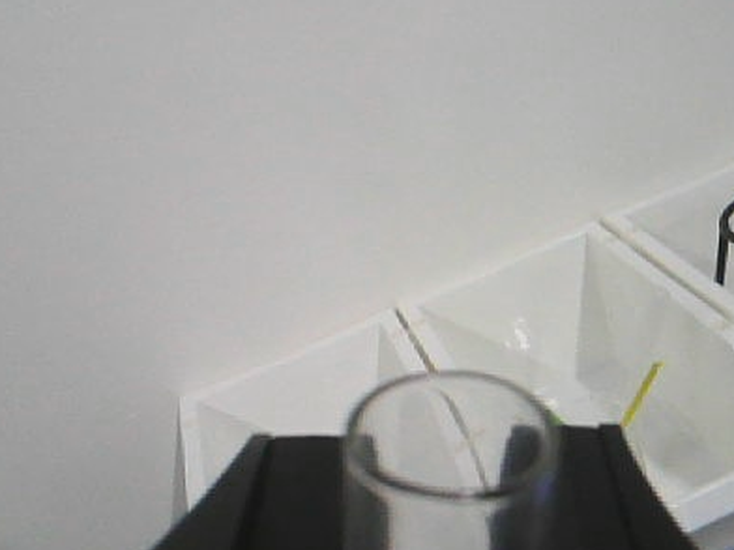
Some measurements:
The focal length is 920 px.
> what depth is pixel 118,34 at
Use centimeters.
53.3
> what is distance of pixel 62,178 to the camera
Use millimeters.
555
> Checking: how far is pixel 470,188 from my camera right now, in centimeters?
62.0
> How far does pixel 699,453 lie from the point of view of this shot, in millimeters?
555
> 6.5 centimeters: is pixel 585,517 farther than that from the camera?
Yes
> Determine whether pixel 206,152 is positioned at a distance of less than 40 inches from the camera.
Yes
